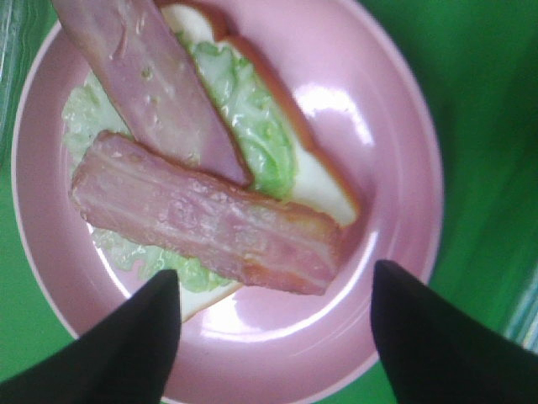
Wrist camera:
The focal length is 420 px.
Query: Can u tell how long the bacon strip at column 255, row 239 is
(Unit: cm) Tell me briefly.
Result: 13.2 cm or so.
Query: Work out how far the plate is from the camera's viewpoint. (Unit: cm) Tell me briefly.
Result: Looks like 21.7 cm.
